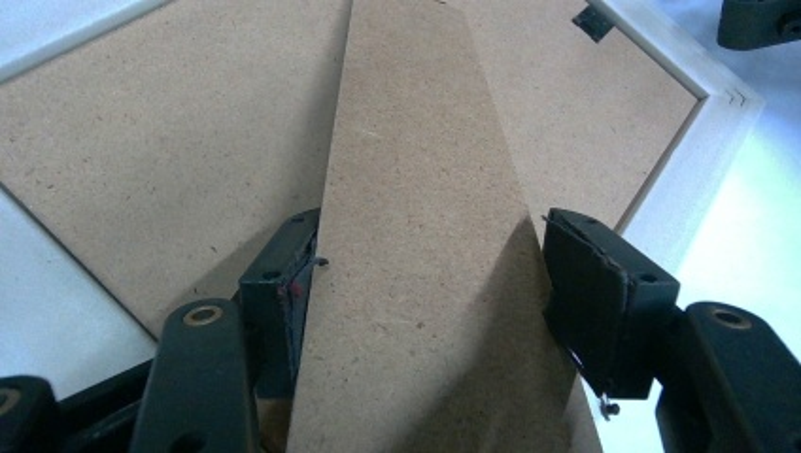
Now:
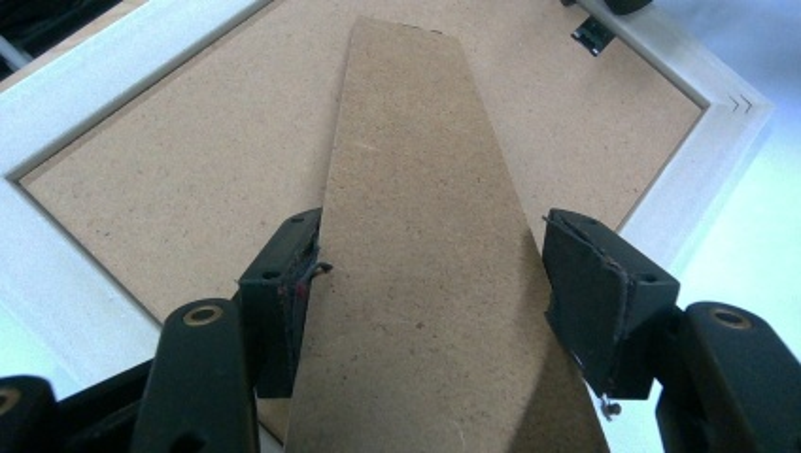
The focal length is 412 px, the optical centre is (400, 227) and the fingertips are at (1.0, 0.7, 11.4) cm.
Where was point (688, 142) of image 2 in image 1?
[692, 129]
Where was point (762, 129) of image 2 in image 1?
[757, 120]
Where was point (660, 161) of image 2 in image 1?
[664, 145]
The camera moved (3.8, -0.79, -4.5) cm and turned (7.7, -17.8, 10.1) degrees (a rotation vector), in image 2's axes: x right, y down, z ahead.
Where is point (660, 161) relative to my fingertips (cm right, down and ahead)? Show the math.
In image 1: (664, 145)
Lens distortion: small
Corrected for the turn = (664, 145) rotated by (-7.7, 17.8, -10.1) degrees = (863, 115)
Disparity in x = 863 − 660 = 203 px
Pixels from centre = 863 − 400 = 463 px
Depth = (focal length × move right − pixels from centre × move ahead) / disparity = (412 × 3.8 − 463 × (-4.5)) / 203 = (1565.6 − (-2083.5)) / 203 = 3649.1 / 203 = 18.0 cm
Right of the camera = (x − centre x) × depth / focal length = (660 − 400) × 18.0 / 412 = 11.4 cm
Down from the camera = (y − centre y) × depth / focal length = (161 − 227) × 18.0 / 412 = -2.9 cm
From the fingertips = (right, down, depth) − fingertips = (11.4, -2.9, 18.0) − (1.0, 0.7, 11.4) = (10.4, -3.6, 6.6) cm
Is that point where the fingertips would close? no
